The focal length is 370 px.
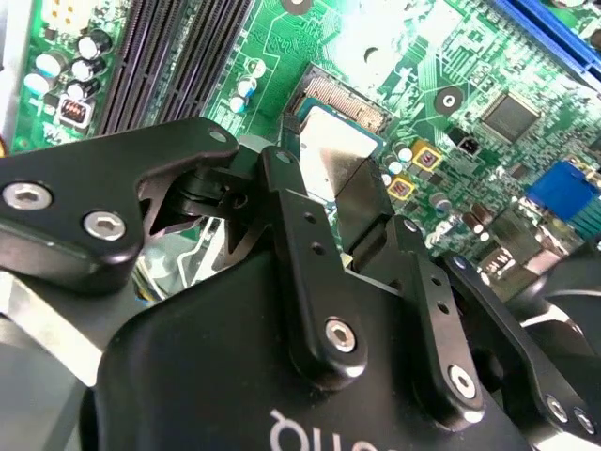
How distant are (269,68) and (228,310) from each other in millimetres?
111

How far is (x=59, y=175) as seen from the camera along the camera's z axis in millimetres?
71

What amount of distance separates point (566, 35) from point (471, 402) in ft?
0.450

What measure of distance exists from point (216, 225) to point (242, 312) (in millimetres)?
122

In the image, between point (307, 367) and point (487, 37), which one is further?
point (487, 37)

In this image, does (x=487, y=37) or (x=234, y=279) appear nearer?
(x=234, y=279)

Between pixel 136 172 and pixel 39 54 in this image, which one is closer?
pixel 136 172

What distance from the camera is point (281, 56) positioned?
0.477 feet

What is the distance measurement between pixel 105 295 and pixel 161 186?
33mm

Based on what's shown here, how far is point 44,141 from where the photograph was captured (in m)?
0.163

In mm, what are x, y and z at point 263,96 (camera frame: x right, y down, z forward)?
(-15, -53, 155)

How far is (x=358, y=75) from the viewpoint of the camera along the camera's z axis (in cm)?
15.0

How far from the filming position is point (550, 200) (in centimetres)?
17.3

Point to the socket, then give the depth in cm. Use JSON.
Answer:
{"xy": [343, 99], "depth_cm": 15.3}

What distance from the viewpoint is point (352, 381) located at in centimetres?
6.6

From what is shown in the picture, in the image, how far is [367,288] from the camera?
0.304ft

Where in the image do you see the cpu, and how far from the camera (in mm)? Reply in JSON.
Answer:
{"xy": [329, 151], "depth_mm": 156}

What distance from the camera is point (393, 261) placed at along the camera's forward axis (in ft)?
0.365

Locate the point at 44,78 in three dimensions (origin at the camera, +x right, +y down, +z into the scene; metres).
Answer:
(-0.096, -0.055, 0.140)
